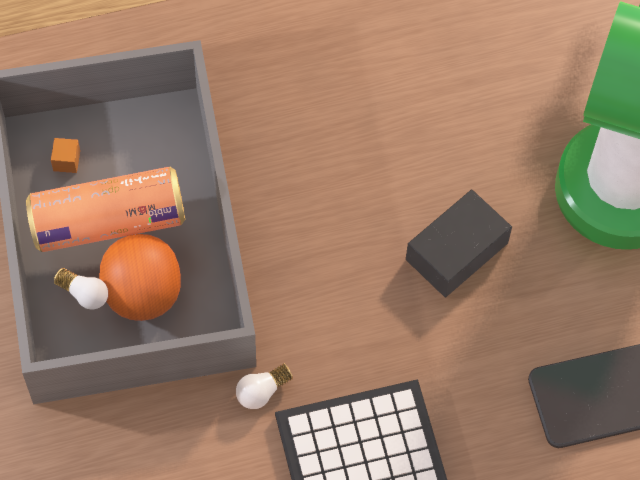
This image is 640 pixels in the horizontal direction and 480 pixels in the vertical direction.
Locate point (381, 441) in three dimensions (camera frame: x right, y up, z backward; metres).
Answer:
(0.054, -0.175, -1.596)

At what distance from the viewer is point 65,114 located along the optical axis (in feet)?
5.724

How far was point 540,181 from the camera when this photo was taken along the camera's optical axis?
1.726 metres

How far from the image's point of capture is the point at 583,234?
5.559ft

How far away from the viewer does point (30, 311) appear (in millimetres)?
1656

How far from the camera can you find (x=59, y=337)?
1645mm

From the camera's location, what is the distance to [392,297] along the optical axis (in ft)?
5.483

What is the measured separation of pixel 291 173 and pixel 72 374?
29.7 centimetres

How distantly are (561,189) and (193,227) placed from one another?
34.1cm

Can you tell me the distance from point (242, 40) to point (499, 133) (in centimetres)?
26.6

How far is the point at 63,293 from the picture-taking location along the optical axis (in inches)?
65.51

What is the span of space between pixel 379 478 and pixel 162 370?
0.211m

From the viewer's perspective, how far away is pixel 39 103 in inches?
68.15

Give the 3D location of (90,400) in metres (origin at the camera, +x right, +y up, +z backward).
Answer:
(-0.203, -0.142, -1.623)

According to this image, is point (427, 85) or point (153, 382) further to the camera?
point (427, 85)

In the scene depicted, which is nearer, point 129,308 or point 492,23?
point 129,308
